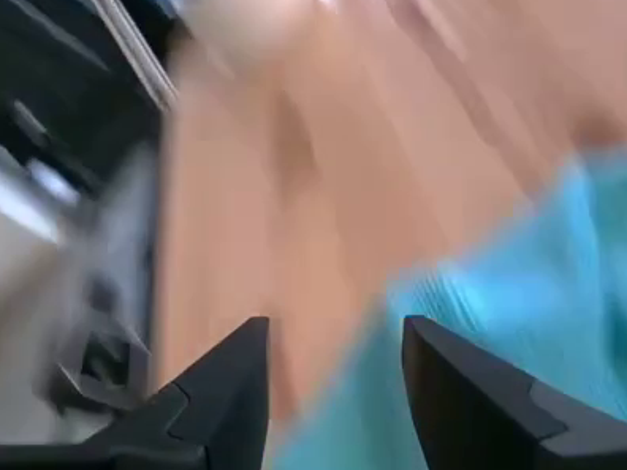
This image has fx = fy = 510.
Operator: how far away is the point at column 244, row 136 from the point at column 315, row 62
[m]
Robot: 0.071
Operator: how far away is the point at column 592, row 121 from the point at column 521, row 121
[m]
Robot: 0.029
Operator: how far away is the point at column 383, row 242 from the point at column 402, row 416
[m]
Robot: 0.080
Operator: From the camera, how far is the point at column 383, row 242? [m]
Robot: 0.234
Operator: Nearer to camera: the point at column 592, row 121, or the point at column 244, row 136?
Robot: point at column 592, row 121
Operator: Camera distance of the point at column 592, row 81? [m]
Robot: 0.212
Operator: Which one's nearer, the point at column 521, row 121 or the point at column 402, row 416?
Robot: point at column 402, row 416
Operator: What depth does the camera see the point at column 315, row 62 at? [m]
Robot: 0.355
